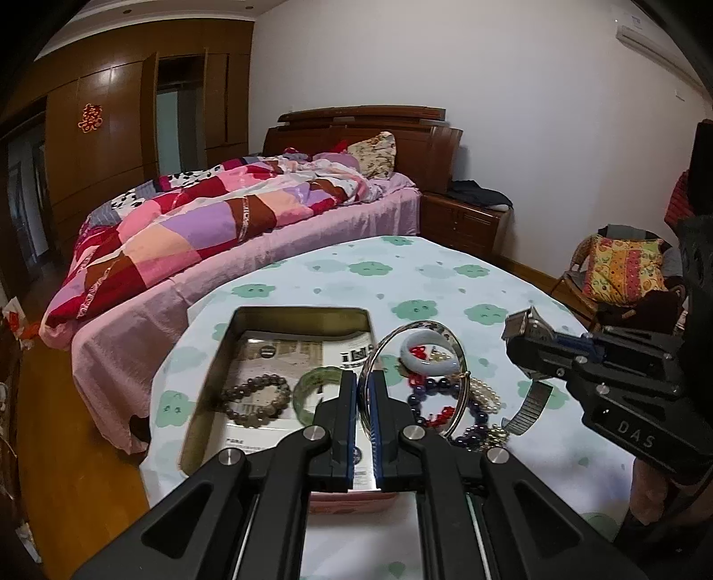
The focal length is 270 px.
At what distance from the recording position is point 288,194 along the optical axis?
3.653 feet

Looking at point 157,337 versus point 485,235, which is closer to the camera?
point 157,337

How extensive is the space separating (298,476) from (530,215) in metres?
2.02

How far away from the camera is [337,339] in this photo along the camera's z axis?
0.32m

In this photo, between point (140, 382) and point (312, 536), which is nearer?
point (312, 536)

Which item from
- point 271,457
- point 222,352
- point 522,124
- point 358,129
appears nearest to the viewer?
point 271,457

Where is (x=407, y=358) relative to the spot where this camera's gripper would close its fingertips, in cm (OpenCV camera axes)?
(5.0, 1.7, 14.8)

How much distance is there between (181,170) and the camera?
114.63 inches

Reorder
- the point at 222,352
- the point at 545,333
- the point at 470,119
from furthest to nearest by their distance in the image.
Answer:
1. the point at 470,119
2. the point at 222,352
3. the point at 545,333

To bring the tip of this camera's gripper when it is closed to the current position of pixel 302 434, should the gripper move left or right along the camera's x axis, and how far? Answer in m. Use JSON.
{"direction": "left", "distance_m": 0.017}

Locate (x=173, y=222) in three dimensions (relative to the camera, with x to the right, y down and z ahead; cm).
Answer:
(-62.2, -28.5, 73.2)

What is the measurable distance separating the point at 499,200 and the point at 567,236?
1.849 ft

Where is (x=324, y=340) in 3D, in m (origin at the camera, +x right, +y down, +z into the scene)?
(-0.040, 0.038, 0.312)

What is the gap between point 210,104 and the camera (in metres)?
2.18

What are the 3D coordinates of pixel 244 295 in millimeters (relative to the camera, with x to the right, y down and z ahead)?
(-163, -18, 368)

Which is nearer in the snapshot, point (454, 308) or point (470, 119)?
point (454, 308)

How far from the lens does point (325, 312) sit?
0.30 meters

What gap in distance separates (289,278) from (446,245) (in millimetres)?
1463

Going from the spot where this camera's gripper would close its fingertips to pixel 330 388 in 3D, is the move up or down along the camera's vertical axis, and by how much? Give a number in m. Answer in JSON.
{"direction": "down", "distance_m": 0.044}

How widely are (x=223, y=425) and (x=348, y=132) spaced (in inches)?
88.15

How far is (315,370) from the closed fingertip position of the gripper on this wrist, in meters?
0.13

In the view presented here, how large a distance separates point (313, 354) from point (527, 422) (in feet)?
0.73

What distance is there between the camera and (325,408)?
0.09 meters

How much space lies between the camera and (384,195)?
1.54m

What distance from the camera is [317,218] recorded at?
3.730 feet

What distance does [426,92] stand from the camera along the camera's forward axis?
1.53 meters

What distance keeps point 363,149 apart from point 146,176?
239.4cm
